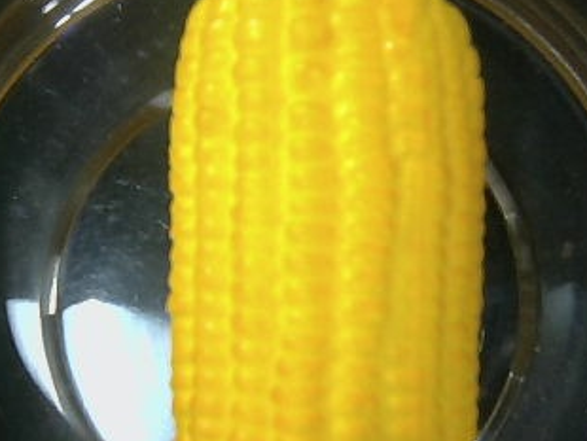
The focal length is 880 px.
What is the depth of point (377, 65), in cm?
13.2
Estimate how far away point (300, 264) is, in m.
0.132
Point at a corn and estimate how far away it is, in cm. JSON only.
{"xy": [328, 148], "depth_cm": 13.1}
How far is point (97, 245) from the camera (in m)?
0.236
